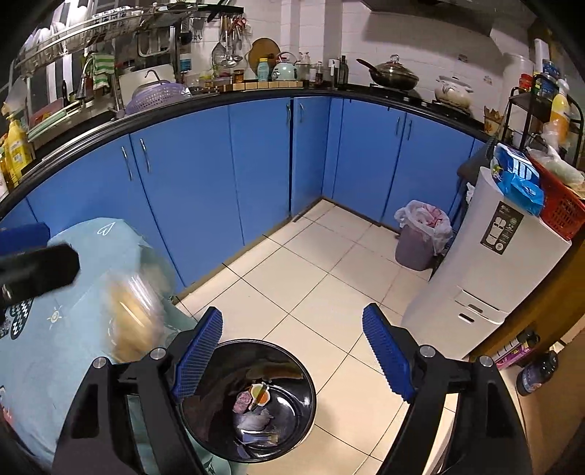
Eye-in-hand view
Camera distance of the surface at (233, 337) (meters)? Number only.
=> 0.815
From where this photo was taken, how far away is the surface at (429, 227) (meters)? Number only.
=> 0.904
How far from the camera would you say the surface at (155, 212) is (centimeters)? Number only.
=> 65.4
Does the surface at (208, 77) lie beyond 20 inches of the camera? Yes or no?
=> Yes.
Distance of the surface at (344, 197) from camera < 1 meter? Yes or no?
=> No.
